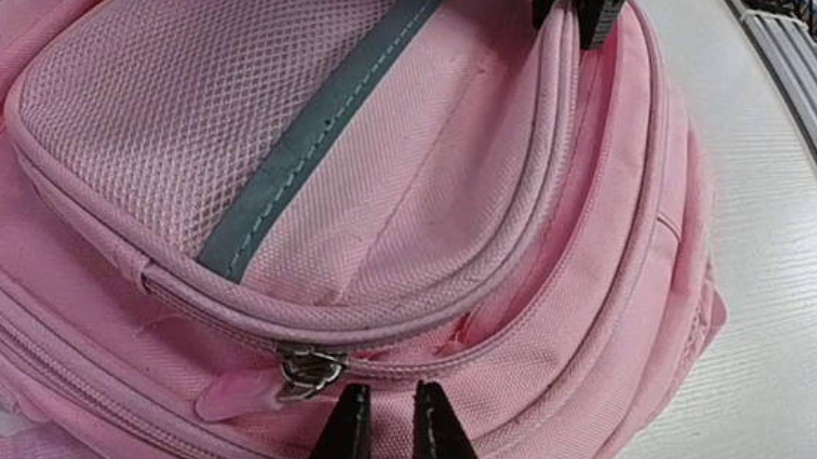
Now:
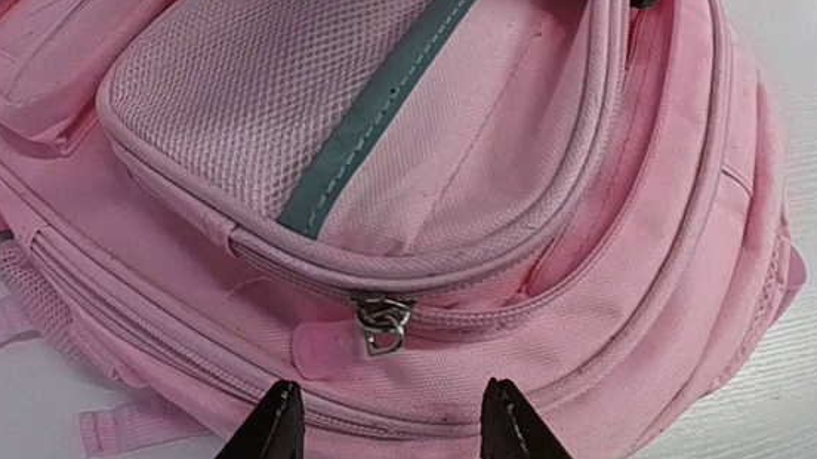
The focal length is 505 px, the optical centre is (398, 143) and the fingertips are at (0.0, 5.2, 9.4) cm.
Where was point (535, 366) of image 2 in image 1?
[469, 416]
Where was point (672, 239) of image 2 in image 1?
[609, 285]
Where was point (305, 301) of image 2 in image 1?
[224, 345]
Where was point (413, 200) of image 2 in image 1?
[347, 244]
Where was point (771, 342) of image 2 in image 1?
[691, 380]
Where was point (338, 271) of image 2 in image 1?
[263, 320]
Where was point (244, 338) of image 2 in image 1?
[155, 379]
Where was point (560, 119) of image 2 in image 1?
[506, 163]
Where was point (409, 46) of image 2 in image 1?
[347, 75]
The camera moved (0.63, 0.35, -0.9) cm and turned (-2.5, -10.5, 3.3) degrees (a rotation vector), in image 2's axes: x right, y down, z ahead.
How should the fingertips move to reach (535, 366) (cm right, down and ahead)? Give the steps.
Match in image 1: (469, 416)
Lens distortion: significant, but it mostly cancels in the depth
Without the rotation = (469, 416) rotated by (2.5, 10.5, -3.3) degrees = (580, 393)
Disparity in x = 580 - 535 = 45 px
Pixels from centre = 580 - 398 = 182 px
Depth = (focal length * move right - pixels from centre * move ahead) / disparity = (505 * 0.63 - 182 * (-0.9)) / 45 = (318.15 - (-163.8)) / 45 = 481.95 / 45 = 10.7 cm
Right of the camera ~ 3.2 cm
Down from the camera ~ 5.2 cm
Offset = (right, down, depth) - fingertips = (3.2, 5.2, 10.7) - (0.0, 5.2, 9.4) = (3.2, 0.0, 1.3) cm
Between the fingers? maybe
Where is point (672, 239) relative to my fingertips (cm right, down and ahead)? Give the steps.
Match in image 1: (609, 285)
Lens distortion: too large to triangulate
Depth by eye ~ 13.1 cm
Right of the camera ~ 8.0 cm
Down from the camera ~ 2.8 cm
Offset = (right, down, depth) - fingertips = (8.0, 2.8, 13.1) - (0.0, 5.2, 9.4) = (8.0, -2.4, 3.7) cm
Between the fingers? no
